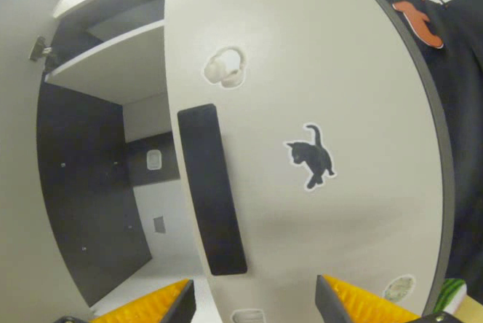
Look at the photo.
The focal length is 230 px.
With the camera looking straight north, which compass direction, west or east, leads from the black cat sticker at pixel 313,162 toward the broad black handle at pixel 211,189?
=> west
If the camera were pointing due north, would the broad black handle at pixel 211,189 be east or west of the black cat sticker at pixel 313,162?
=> west
